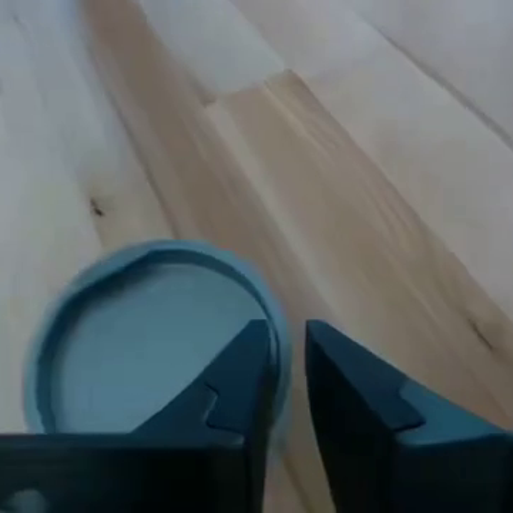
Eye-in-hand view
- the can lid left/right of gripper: Left.
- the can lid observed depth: 12 cm.
